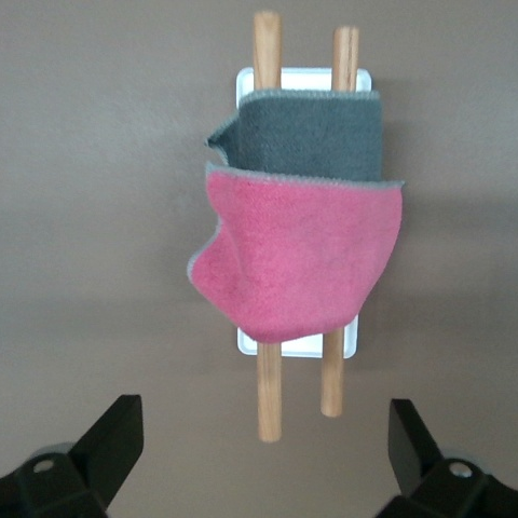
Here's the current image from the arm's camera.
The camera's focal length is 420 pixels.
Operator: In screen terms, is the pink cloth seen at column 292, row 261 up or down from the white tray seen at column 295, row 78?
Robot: down
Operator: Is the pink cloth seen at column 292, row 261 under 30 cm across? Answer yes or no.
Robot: yes
